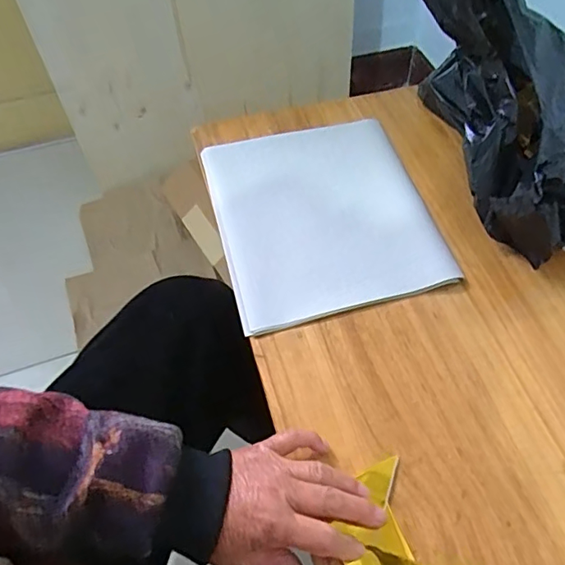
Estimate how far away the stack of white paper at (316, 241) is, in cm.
55.9
